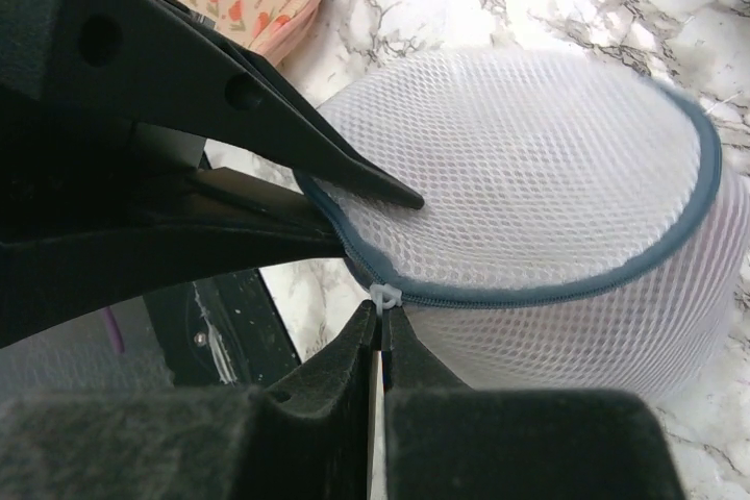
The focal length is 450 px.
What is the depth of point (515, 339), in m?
0.152
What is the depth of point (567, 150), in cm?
15.2
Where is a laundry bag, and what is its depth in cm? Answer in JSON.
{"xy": [558, 268], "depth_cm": 13.7}
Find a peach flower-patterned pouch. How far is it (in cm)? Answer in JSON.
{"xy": [267, 25], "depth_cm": 38.7}
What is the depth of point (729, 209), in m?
0.152
